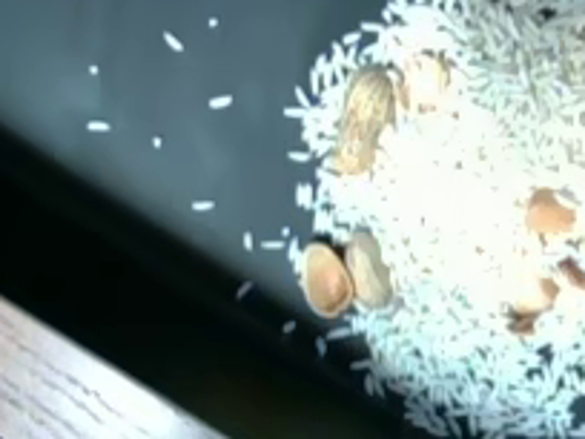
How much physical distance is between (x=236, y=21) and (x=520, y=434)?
134 mm

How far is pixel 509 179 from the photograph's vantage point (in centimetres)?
23.2

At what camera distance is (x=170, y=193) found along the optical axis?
0.252 metres

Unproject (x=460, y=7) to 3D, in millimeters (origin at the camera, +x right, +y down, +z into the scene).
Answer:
(42, -52, 225)

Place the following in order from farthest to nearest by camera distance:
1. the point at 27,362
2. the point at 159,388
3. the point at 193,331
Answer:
the point at 27,362 → the point at 193,331 → the point at 159,388

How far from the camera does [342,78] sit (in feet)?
0.770

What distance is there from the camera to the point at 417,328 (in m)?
0.248

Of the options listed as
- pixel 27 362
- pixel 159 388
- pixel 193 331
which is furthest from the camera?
pixel 27 362

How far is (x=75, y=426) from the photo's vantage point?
0.279 metres

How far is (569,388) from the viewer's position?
0.247 meters

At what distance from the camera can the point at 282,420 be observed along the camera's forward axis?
0.238 meters

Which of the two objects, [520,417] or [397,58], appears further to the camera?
[520,417]

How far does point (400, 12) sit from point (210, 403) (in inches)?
4.11

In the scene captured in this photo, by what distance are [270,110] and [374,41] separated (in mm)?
32

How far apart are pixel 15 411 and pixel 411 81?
0.147 m

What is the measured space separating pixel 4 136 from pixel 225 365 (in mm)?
84

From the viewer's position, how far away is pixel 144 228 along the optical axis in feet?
0.840

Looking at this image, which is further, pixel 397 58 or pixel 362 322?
pixel 362 322

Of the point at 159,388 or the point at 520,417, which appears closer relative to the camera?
the point at 159,388

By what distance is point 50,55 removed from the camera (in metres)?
0.248

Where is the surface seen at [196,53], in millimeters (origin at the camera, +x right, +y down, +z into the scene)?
(-24, -43, 241)

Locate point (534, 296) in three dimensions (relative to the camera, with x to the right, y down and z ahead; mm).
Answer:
(63, 20, 239)

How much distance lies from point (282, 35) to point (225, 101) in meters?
0.023
